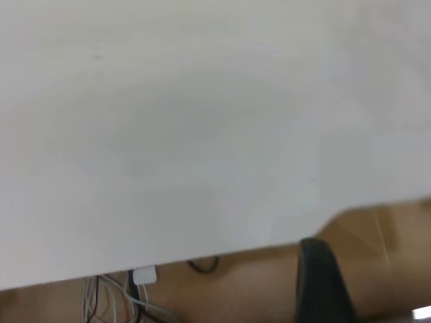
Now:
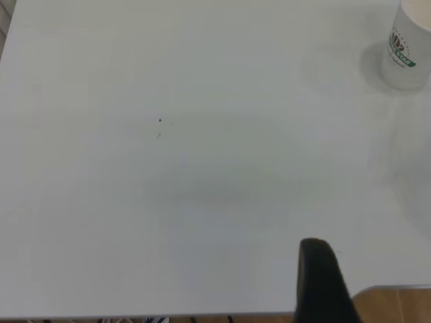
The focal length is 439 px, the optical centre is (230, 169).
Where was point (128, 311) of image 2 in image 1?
[101, 269]
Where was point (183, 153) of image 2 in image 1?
[131, 94]
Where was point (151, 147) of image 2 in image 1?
[93, 92]
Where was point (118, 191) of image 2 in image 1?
[66, 147]
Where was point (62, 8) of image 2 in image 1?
out of view
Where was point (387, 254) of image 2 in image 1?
[355, 173]
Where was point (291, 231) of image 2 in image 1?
[257, 165]
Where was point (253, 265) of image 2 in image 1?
[222, 204]
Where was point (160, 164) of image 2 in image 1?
[107, 110]
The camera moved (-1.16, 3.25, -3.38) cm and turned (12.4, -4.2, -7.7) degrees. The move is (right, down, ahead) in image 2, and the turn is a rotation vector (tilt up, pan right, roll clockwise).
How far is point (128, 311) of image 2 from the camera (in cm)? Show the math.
Same point in image 1: (101, 269)
Lens distortion: small
Corrected for the turn = (101, 269) rotated by (-12.4, 4.2, 7.7) degrees = (108, 355)
Parallax in y = 355 − 311 = 44 px
Pixels from centre = 355 − 169 = 186 px
Depth = (focal length × move down − pixels from centre × move ahead) / parallax = (439 × 3.25 − 186 × (-3.38)) / 44 = (1426.75 − (-628.68)) / 44 = 2055.43 / 44 = 46.7 cm
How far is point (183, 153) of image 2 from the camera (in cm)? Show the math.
Same point in image 1: (131, 94)
Lens distortion: small
Corrected for the turn = (131, 94) rotated by (-12.4, 4.2, 7.7) degrees = (170, 180)
Parallax in y = 180 − 153 = 27 px
Pixels from centre = 180 − 169 = 11 px
Depth = (focal length × move down − pixels from centre × move ahead) / parallax = (439 × 3.25 − 11 × (-3.38)) / 27 = (1426.75 − (-37.18)) / 27 = 1463.93 / 27 = 54.2 cm
